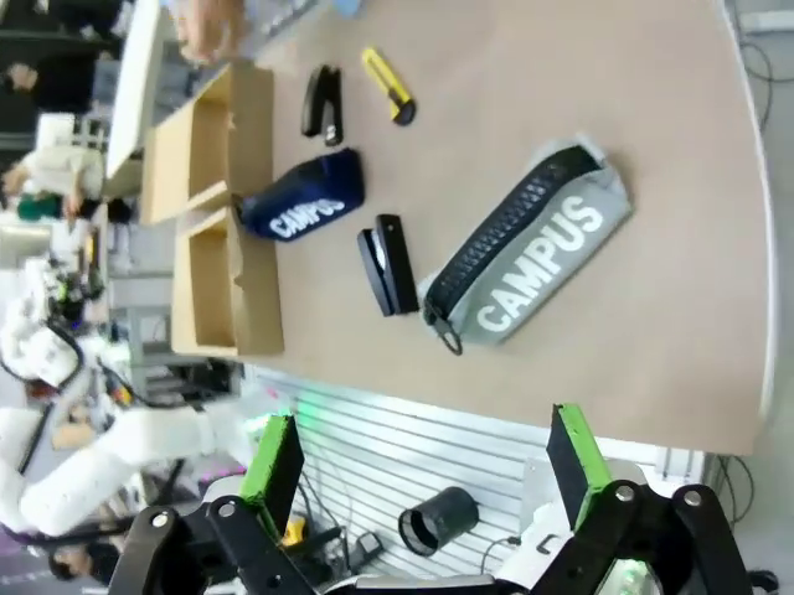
- Determine the physical width of the small stapler at (381, 244).
A) 5 cm
B) 3 cm
- A
- Which has the larger distance to the camera, the grey pouch or the small stapler at (381, 244)?
A) the small stapler
B) the grey pouch
- A
- Length of the small stapler at (381, 244) (longest side)?
A) 8 cm
B) 11 cm
- B
